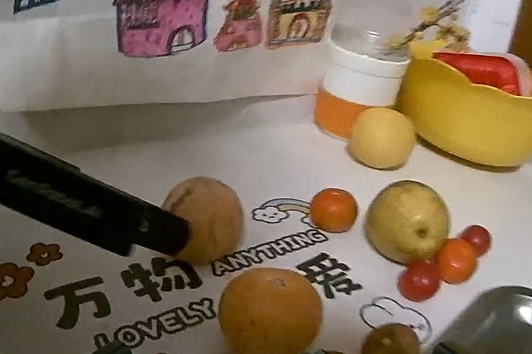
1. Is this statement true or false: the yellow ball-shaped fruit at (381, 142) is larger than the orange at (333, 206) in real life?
true
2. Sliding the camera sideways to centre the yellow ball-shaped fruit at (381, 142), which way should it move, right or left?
right
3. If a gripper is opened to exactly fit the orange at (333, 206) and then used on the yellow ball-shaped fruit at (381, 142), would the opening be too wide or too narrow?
too narrow
